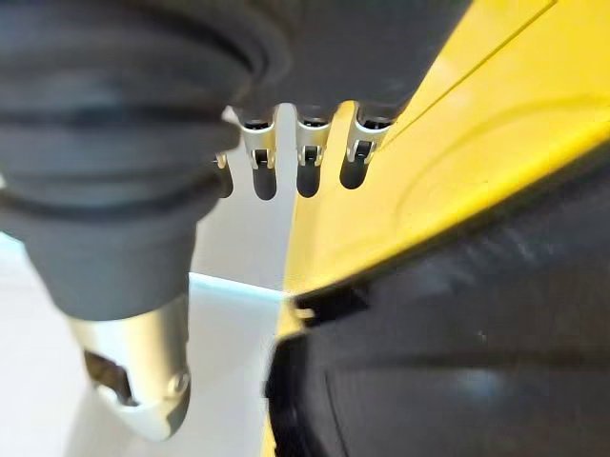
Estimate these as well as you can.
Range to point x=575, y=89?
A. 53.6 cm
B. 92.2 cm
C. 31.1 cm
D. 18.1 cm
D. 18.1 cm

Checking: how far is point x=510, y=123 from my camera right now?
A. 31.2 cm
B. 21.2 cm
B. 21.2 cm

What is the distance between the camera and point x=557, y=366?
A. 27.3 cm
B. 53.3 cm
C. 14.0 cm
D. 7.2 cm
C. 14.0 cm

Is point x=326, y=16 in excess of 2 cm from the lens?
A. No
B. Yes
B. Yes

